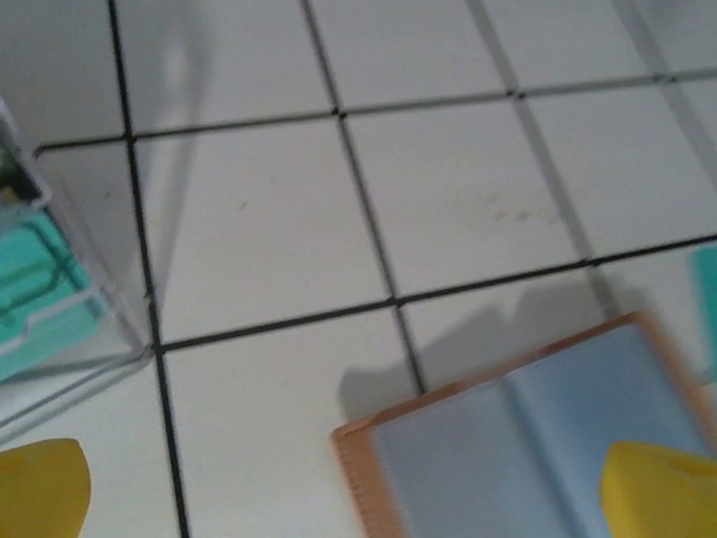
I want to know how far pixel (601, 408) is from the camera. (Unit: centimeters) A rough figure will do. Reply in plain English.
Pixel (601, 408) is at a depth of 22 cm.

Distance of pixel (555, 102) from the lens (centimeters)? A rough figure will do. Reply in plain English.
From where the picture was taken, pixel (555, 102) is about 29 cm away.

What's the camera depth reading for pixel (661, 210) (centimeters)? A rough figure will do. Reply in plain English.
The distance between the camera and pixel (661, 210) comes out to 28 cm.

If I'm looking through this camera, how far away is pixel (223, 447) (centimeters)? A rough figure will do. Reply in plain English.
In this image, the depth of pixel (223, 447) is roughly 19 cm.

